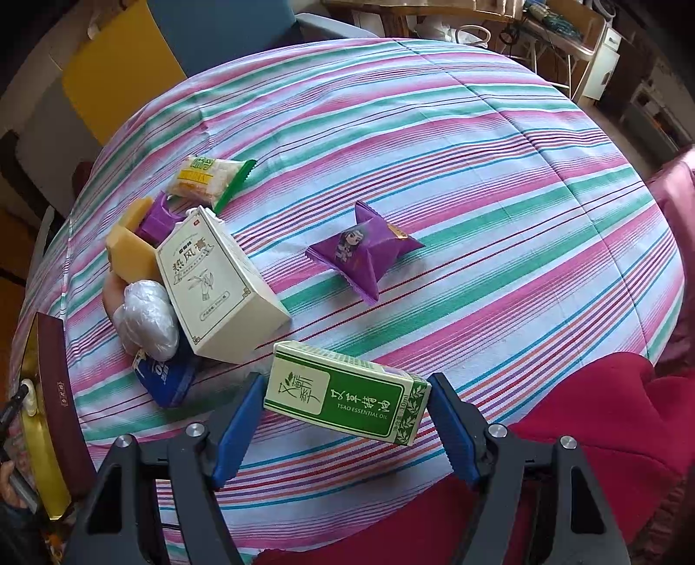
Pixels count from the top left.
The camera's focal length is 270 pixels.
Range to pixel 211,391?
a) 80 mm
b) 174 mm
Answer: b
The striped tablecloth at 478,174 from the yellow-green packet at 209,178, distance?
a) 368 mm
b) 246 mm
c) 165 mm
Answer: b
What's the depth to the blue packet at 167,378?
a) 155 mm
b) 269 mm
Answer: a
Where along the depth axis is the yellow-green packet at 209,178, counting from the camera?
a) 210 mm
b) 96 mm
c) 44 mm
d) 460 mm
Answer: a
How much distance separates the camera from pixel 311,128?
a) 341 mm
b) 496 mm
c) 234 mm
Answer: c
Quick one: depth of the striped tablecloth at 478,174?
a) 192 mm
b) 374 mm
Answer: a
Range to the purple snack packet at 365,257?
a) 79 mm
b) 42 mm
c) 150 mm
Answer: c
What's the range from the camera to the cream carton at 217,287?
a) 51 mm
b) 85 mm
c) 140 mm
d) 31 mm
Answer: c
